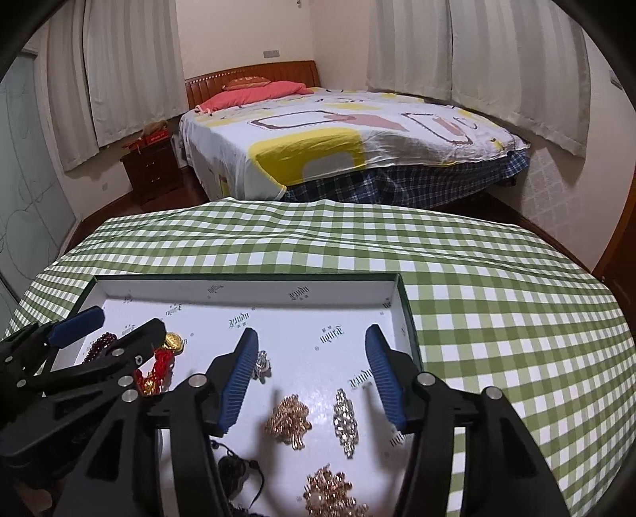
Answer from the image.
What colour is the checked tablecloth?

The checked tablecloth is green and white.

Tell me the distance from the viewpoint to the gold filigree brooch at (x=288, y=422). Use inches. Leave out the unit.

4.9

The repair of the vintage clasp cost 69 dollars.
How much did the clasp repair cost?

The clasp repair cost 69 dollars.

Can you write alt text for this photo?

Black gripper arms with blue tips reach over a shallow box of ornate jewellery in a bedroom.

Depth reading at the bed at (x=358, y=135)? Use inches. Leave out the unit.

16.0

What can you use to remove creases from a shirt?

An iron or a steamer

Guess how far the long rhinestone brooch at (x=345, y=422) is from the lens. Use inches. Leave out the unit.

5.2

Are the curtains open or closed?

Closed

